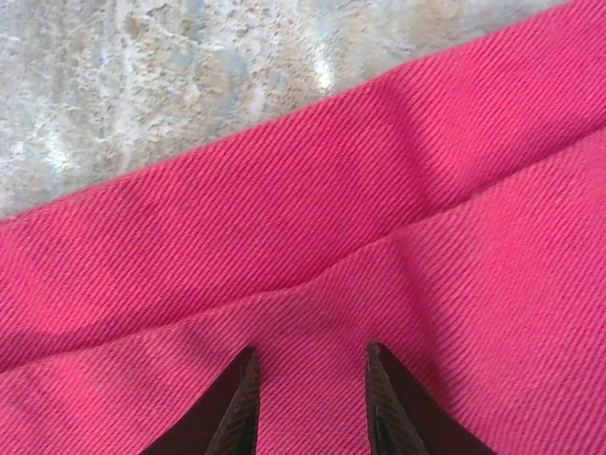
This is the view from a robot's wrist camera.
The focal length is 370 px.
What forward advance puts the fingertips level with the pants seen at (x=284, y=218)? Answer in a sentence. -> The remaining forward travel before the fingers are even with the pants seen at (x=284, y=218) is 1.5 cm.
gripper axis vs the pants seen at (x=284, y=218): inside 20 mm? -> no
